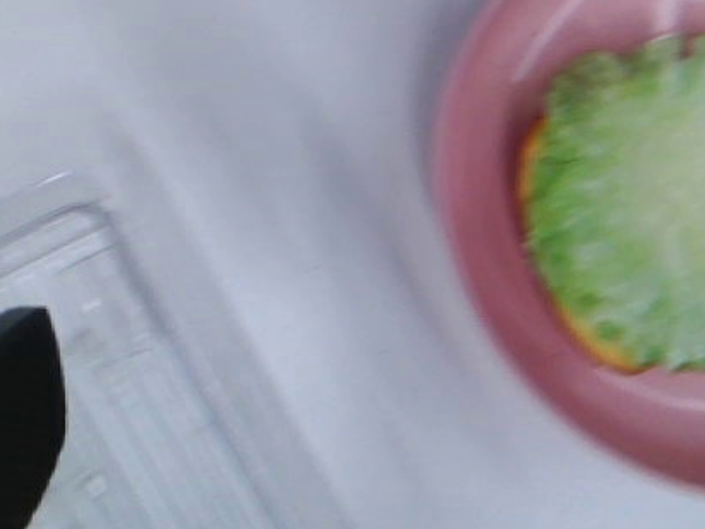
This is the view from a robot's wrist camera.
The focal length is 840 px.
> To slide the green lettuce leaf to the horizontal centre of the photo, which way should it move, left or right?
left
> Which vertical edge of the frame is the closest one to the green lettuce leaf, right or left?
right
